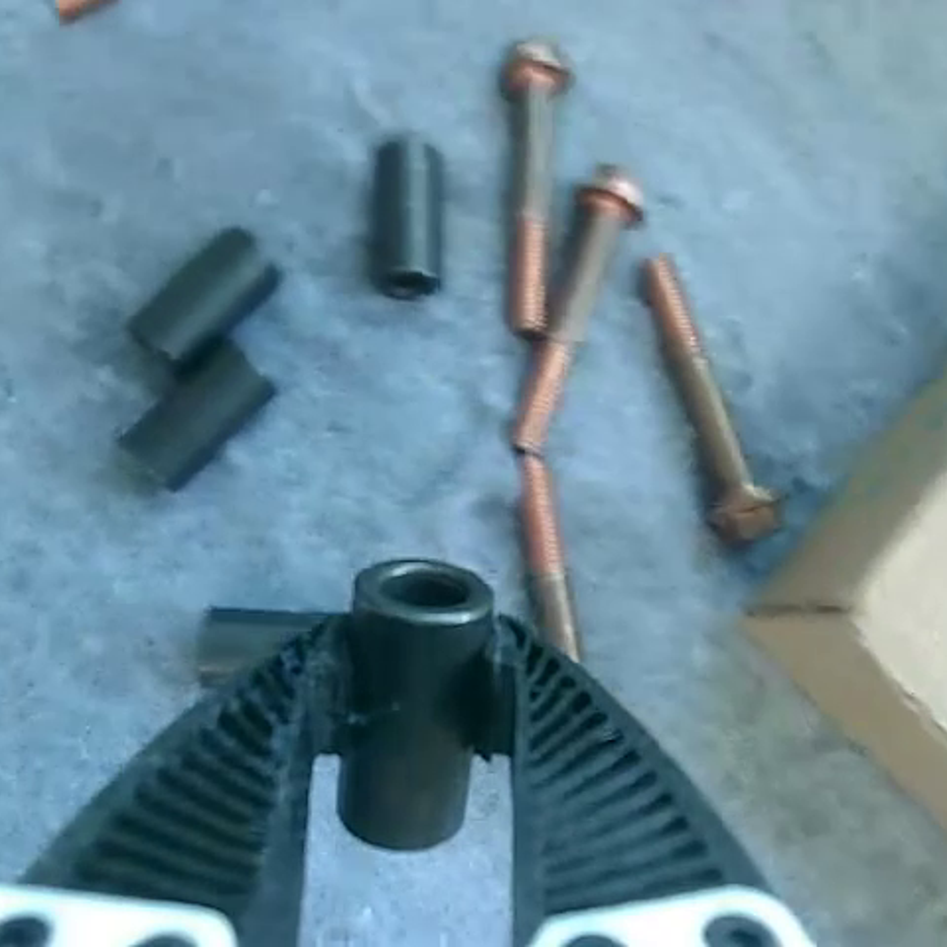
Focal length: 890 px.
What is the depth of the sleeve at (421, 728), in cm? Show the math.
Actual size ~ 4.0 cm
Edge pixels: (421, 561), (421, 849)
Size in the image = 849 - 561 = 288 px
Distance = focal length * actual size / size in the image = 890 * 4.0 / 288 = 12.4 cm
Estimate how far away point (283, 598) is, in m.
0.207
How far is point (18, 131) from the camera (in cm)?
21.9
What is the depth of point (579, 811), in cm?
8.9
